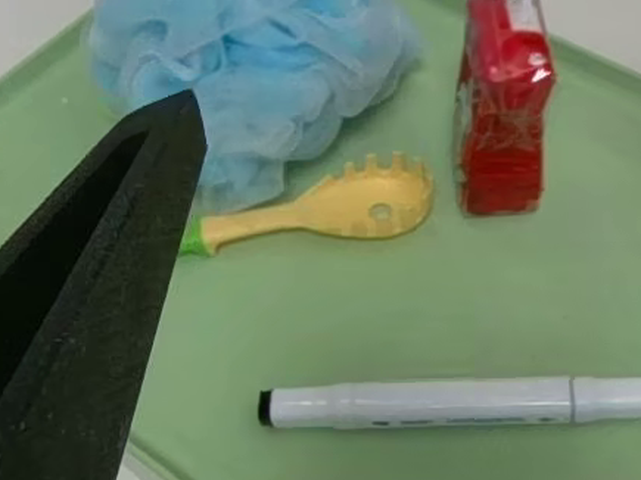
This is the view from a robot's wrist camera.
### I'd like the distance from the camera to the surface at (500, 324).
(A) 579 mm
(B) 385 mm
B

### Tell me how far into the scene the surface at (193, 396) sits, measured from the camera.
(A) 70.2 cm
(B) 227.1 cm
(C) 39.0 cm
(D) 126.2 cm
C

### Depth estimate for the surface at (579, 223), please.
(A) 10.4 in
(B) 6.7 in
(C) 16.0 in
C

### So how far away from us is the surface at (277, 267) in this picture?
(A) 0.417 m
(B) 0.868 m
A

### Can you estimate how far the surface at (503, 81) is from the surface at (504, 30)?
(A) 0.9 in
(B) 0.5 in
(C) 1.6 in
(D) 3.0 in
A

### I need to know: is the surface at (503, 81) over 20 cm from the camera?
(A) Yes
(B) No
A

